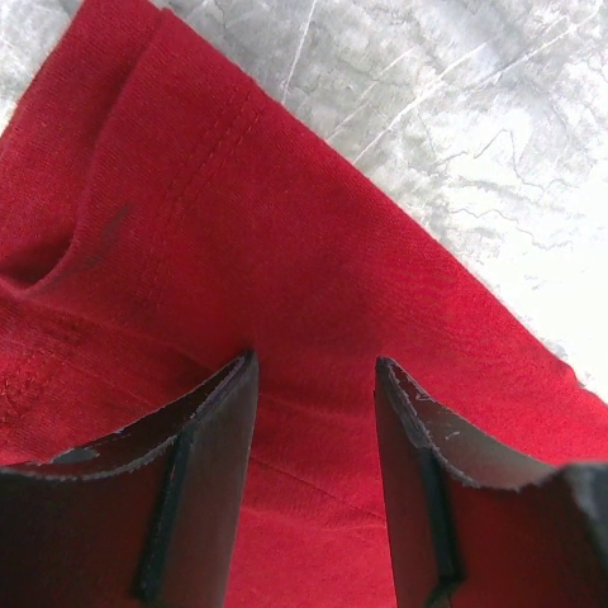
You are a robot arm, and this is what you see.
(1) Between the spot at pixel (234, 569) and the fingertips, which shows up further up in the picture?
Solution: The fingertips
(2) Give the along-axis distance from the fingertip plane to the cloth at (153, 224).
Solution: 13 millimeters
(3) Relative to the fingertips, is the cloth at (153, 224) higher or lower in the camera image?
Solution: Higher
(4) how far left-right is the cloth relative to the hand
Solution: Left by 40 millimeters
